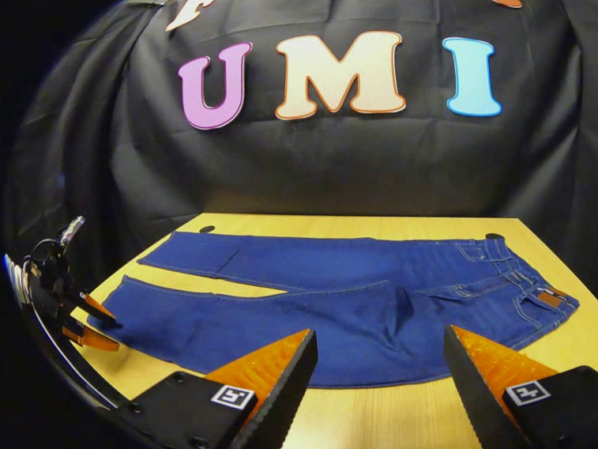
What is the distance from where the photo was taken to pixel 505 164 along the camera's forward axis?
59.2cm

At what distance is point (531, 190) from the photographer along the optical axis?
59.2 centimetres

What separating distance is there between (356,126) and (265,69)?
37.0 cm

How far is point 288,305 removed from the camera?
39.8 centimetres

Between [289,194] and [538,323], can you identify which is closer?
[538,323]

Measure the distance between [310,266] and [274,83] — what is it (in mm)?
612

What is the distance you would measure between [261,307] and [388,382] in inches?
9.39

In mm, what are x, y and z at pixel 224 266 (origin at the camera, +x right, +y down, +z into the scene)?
(-172, 102, 552)

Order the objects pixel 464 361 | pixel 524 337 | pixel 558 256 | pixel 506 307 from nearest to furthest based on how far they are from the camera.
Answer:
pixel 464 361
pixel 524 337
pixel 506 307
pixel 558 256

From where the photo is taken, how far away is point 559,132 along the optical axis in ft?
1.524

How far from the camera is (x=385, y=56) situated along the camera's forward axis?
569 millimetres

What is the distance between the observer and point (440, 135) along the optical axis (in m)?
0.620

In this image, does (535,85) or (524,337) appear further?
(535,85)

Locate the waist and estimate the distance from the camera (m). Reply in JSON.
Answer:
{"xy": [539, 295], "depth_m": 0.260}

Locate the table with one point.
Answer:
(389,437)

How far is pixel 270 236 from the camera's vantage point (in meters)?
0.670

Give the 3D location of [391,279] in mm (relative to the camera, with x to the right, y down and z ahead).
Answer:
(157, 111, 416)

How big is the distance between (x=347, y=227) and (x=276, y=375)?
2.060 ft

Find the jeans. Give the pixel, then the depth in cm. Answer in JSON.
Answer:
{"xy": [349, 303], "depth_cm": 36.6}

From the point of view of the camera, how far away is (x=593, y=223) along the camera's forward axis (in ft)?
1.422
